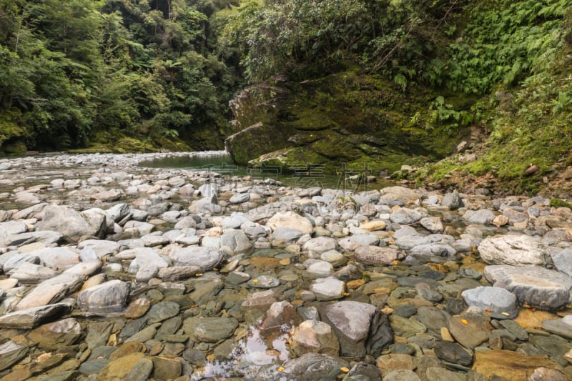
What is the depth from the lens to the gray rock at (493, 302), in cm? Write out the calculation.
Edges: (461, 296), (517, 306)
Actual size across the view ≈ 37.5 cm
Apparent size = sqrt((517 - 461)^2 + (306 - 296)^2) = 57 px
Focal length ≈ 270 px
Distance from the camera = focal length * actual size / apparent size = 270 * 37.5 / 57 = 177.6 cm
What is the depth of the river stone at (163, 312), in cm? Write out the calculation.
Edges: (147, 317), (179, 305)
Actual size across the view ≈ 23.0 cm
Apparent size = sqrt((179 - 147)^2 + (317 - 305)^2) = 34 px
Distance from the camera = focal length * actual size / apparent size = 270 * 23.0 / 34 = 182.6 cm
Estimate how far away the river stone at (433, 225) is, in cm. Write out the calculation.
Edges: (420, 224), (443, 224)
Actual size across the view ≈ 29.7 cm
Apparent size = 443 - 420 = 23 px
Distance from the camera = focal length * actual size / apparent size = 270 * 29.7 / 23 = 348.7 cm
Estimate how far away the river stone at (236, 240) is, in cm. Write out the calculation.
Edges: (220, 244), (251, 244)
Actual size across the view ≈ 35.2 cm
Apparent size = 251 - 220 = 31 px
Distance from the camera = focal length * actual size / apparent size = 270 * 35.2 / 31 = 306.6 cm
